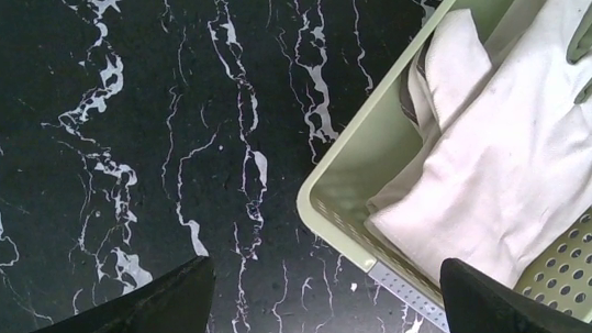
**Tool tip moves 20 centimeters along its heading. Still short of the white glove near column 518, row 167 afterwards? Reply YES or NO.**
NO

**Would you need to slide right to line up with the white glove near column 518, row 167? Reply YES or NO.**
YES

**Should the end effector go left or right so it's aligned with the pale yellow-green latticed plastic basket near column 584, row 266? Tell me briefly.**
Right, that's it.

